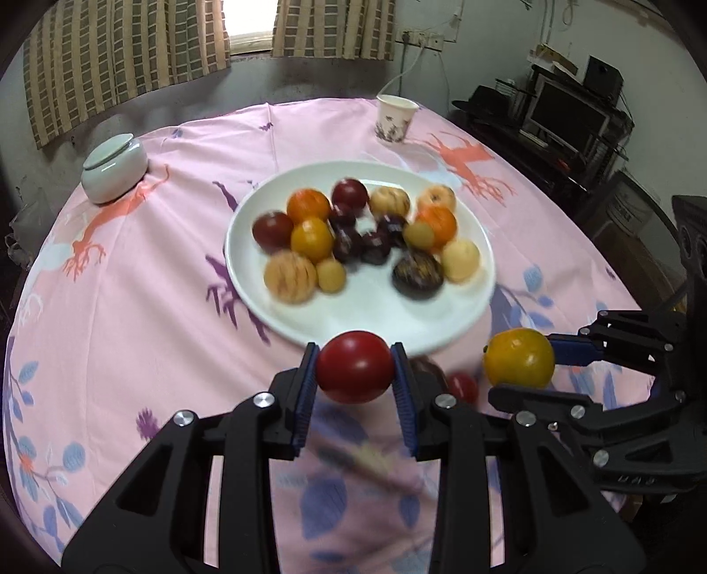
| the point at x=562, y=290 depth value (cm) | 25.9 |
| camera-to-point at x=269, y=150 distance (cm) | 39.4 |
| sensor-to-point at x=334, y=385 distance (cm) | 10.1 |
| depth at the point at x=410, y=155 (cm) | 41.0 |
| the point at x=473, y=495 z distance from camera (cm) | 4.1 |
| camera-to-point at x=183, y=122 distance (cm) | 77.8 |
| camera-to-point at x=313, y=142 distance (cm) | 41.7 |
